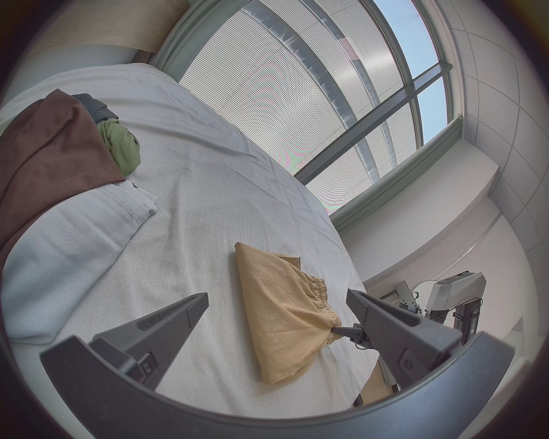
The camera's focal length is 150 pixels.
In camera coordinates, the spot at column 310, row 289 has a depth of 323 mm.
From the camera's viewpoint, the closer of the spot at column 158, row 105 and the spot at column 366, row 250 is the spot at column 158, row 105.
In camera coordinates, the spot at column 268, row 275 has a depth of 259 mm.
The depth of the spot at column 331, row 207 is 1826 mm.
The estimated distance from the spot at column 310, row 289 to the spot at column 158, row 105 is 742 mm.
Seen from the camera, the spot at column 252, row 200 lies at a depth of 463 mm.
